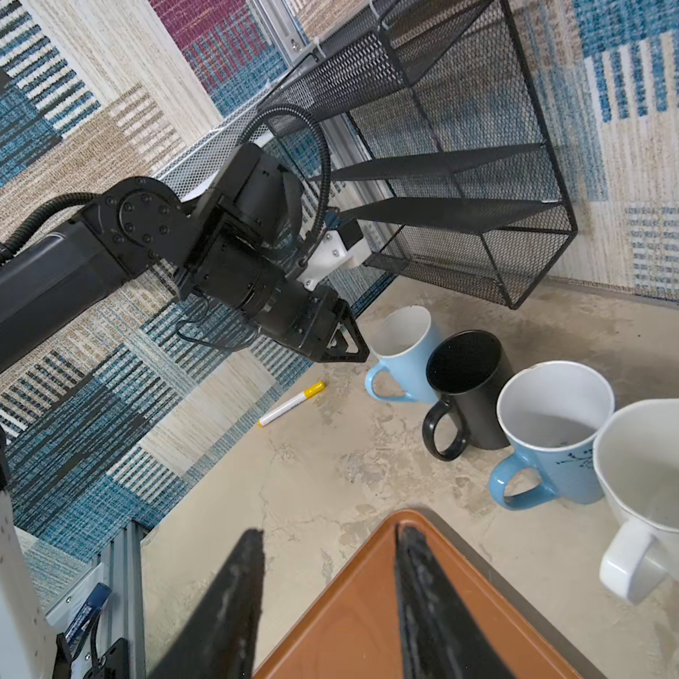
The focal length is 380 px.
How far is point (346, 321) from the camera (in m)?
0.399
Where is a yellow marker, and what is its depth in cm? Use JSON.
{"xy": [315, 390], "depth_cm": 66.0}
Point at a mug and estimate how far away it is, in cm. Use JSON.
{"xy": [557, 402], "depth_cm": 34.1}
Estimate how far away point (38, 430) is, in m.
0.612
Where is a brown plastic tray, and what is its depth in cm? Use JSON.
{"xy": [342, 642], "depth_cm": 36.8}
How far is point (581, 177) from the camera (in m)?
0.430
